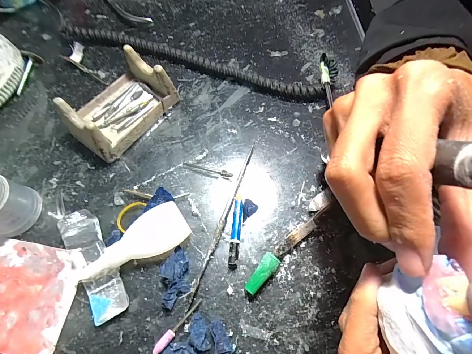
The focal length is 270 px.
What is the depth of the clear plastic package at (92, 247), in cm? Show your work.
Edge pixels: (74, 211), (114, 316)
Real size ≈ 8.7 cm
Apparent size = √((114 - 74)² + (316 - 211)²) = 112 px
Distance from the camera = focal length × real size / apparent size = 270 × 8.7 / 112 = 21.0 cm
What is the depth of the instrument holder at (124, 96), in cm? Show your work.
Edge pixels: (72, 135), (163, 67)
Real size ≈ 10.9 cm
Apparent size = √((163 - 72)² + (135 - 67)²) = 114 px
Distance from the camera = focal length × real size / apparent size = 270 × 10.9 / 114 = 25.8 cm
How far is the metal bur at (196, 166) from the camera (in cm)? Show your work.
Edge pixels: (182, 164), (233, 175)
Real size ≈ 4.8 cm
Apparent size = √((233 - 182)² + (175 - 164)²) = 52 px
Distance from the camera = focal length × real size / apparent size = 270 × 4.8 / 52 = 24.9 cm
